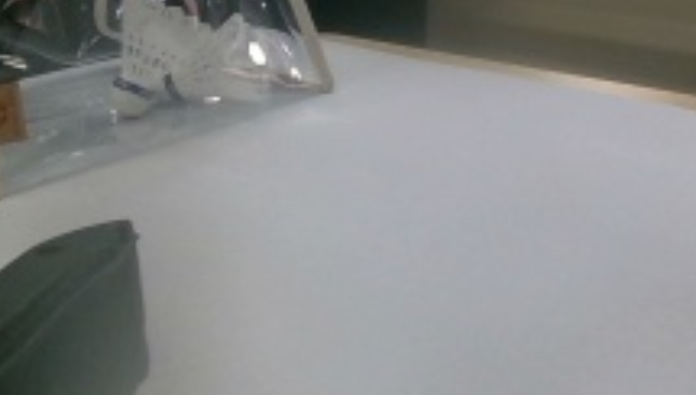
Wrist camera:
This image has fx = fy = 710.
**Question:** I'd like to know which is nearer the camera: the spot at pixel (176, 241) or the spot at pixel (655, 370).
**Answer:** The spot at pixel (655, 370)

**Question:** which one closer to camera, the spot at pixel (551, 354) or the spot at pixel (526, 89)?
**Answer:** The spot at pixel (551, 354)

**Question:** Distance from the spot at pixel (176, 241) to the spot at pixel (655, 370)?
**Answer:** 20.8 centimetres

